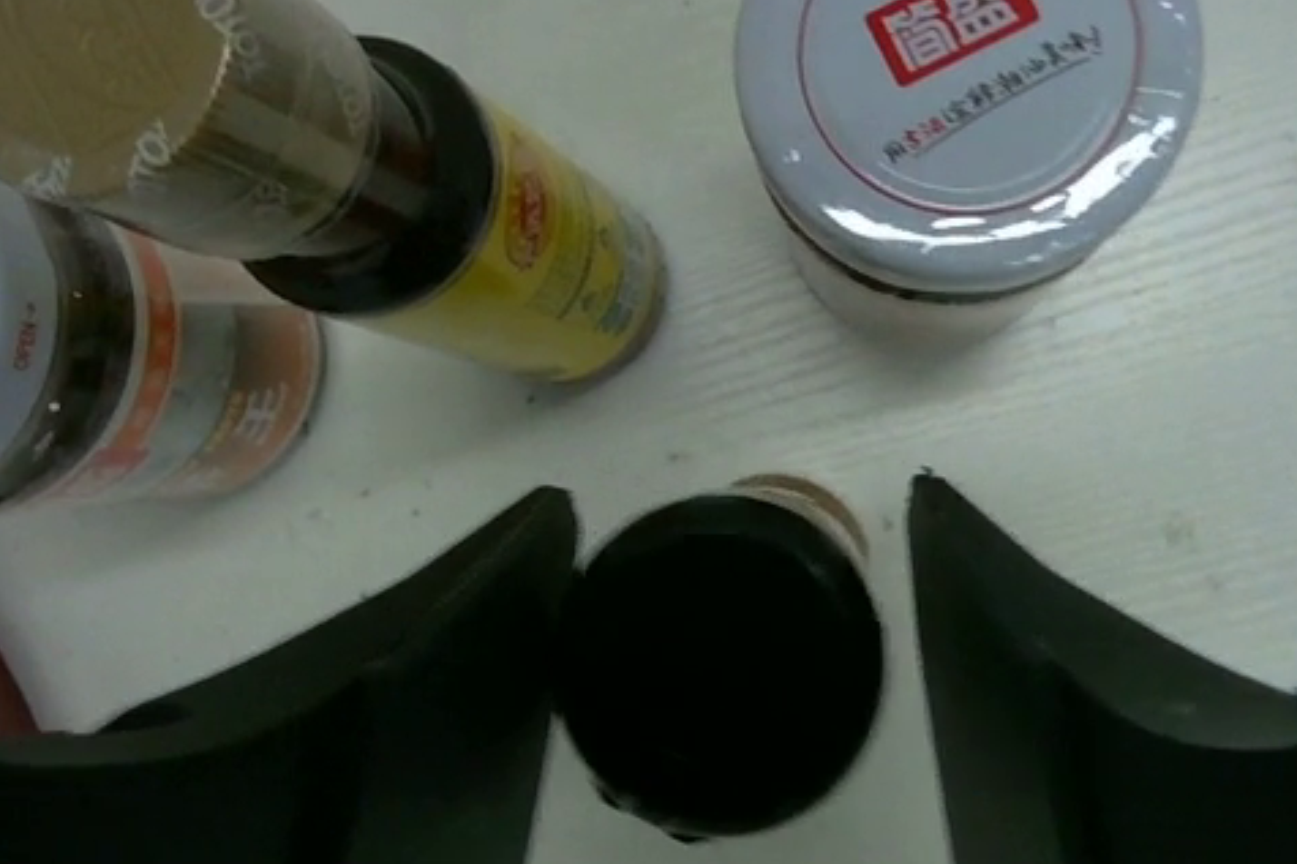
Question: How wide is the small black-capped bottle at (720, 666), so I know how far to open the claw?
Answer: 39 mm

